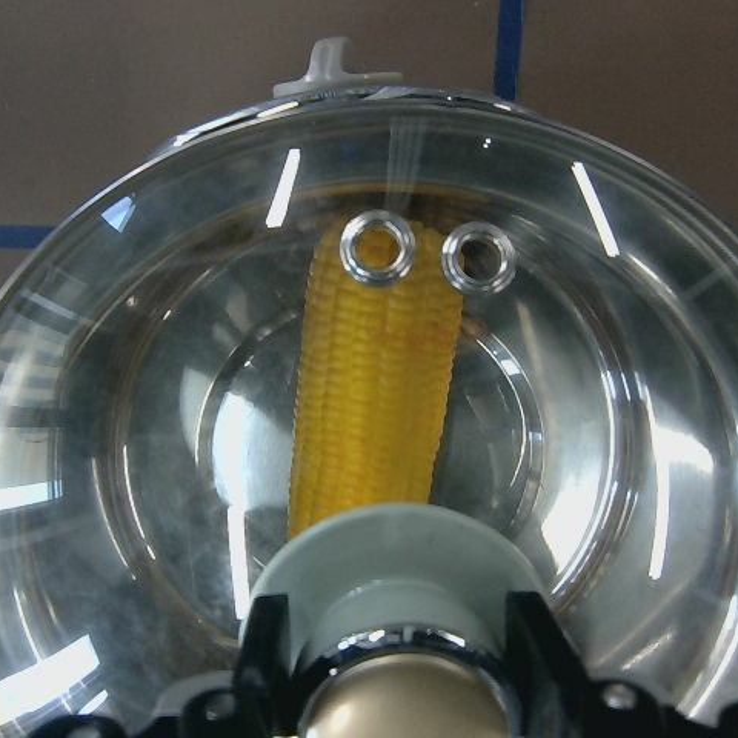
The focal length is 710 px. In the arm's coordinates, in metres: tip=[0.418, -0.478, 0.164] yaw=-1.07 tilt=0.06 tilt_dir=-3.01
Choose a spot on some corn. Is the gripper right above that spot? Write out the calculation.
Corn: pixel (378, 345)
Going straight down, the gripper lands at: (397, 631)
Gap right in the image ≈ -0.001 m
Gap up in the image ≈ 0.056 m
Image right, in the arm's axes = (cos(yaw), sin(yaw)) = (cos(-1.07), sin(-1.07)) = (0.480, -0.877)
Image up, in the arm's axes = (-sin(yaw), cos(yaw)) = (0.877, 0.480)
Move = gap right × image right + gap up × image up = -0.001 × (0.480, -0.877) + 0.056 × (0.877, 0.480) = (0.049, 0.028) m
Target = tip + move = (0.418, -0.478) + (0.049, 0.028) = (0.467, -0.450) m
Length of the move = √(0.049² + 0.028²) = 0.056 m
Lined up (within 0.02 m)? 0.056 ≥ 0.02, so no
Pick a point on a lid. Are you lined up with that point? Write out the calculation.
Lid: pixel (588, 375)
Going straight down, the gripper lands at: (397, 631)
Gap right in the image ≈ 0.073 m
Gap up in the image ≈ 0.041 m
Image right, in the arm's axes = (cos(yaw), sin(yaw)) = (cos(-1.07), sin(-1.07)) = (0.480, -0.877)
Image up, in the arm's axes = (-sin(yaw), cos(yaw)) = (0.877, 0.480)
Move = gap right × image right + gap up × image up = 0.073 × (0.480, -0.877) + 0.041 × (0.877, 0.480) = (0.071, -0.044) m
Target = tip + move = (0.418, -0.478) + (0.071, -0.044) = (0.489, -0.522) m
Length of the move = √(0.071² + (-0.044)²) = 0.084 m
Lined up (within 0.02 m)? 0.084 ≥ 0.02, so no
